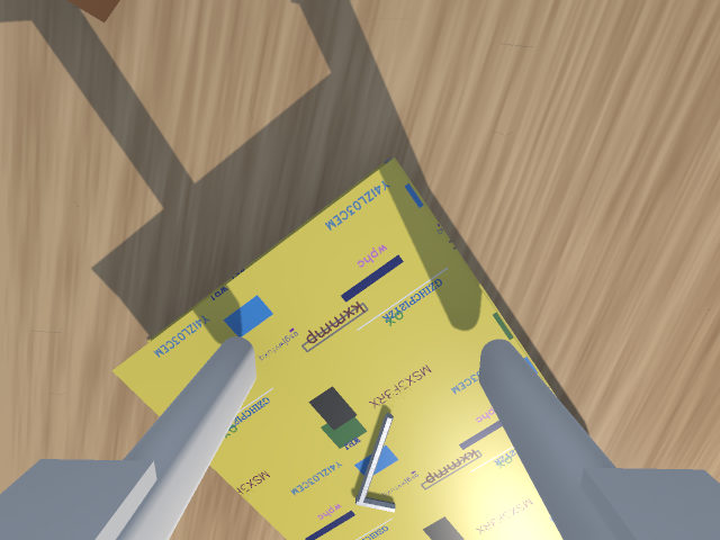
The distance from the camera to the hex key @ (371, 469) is 0.15 meters.
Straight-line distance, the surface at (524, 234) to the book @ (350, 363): 0.09 meters.
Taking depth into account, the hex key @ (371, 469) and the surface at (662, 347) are 0.14 meters apart.
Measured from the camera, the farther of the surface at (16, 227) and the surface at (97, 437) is the surface at (97, 437).
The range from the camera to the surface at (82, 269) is 0.16 meters.
